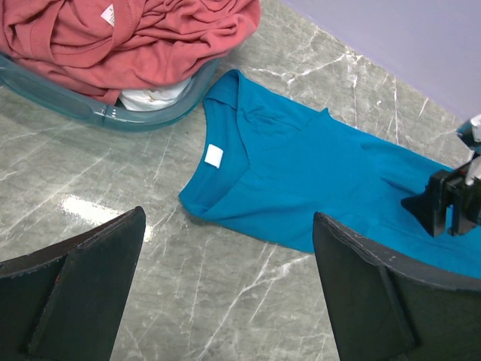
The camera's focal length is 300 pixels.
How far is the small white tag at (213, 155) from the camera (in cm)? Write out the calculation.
True size ≈ 2.6 cm
Endpoints: (211, 165), (216, 146)
Size in pixels = √((216 − 211)² + (165 − 146)²) = 20 px
Distance from the camera = focal length × true size / size in pixels = 300 × 2.6 / 20 = 39.0 cm
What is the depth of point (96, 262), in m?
0.10
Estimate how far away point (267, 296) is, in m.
0.37
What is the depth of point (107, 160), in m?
0.34
